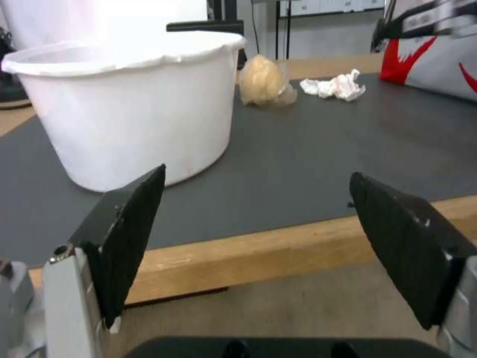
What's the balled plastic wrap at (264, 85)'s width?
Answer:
around 8.0 cm
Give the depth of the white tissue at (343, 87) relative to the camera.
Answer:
around 41.9 cm
